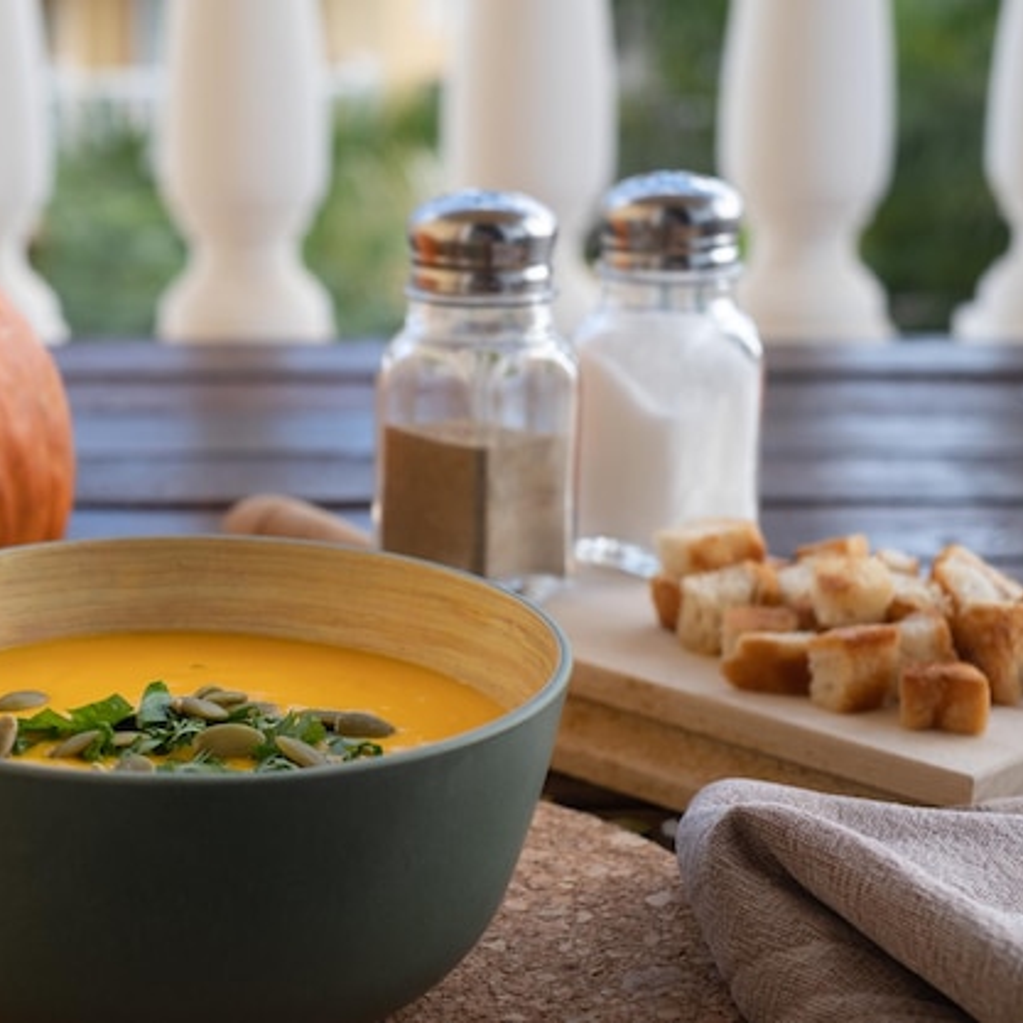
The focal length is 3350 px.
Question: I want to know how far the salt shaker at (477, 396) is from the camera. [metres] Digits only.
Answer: 0.880

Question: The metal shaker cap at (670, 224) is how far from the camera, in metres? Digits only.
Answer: 0.886

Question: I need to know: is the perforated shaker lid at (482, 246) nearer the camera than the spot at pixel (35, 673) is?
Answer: No

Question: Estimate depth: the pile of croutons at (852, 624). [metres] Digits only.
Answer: 0.774

